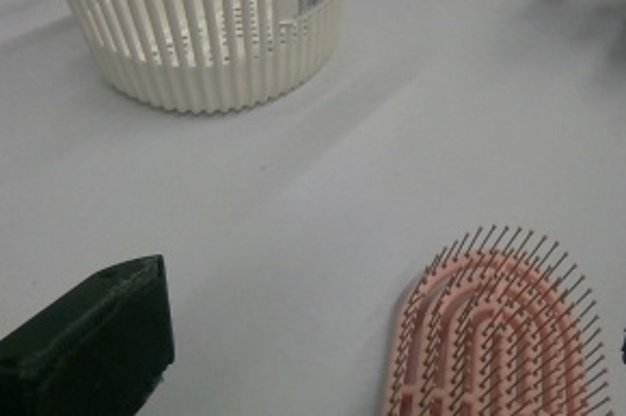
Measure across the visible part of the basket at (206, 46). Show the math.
Physical span ≈ 12.7 cm
Opposite edges: (91, 47), (333, 47)
Apparent span = 333 − 91 = 242 px
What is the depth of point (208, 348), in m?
0.174
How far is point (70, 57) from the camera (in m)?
0.269
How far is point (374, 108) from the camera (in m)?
0.270
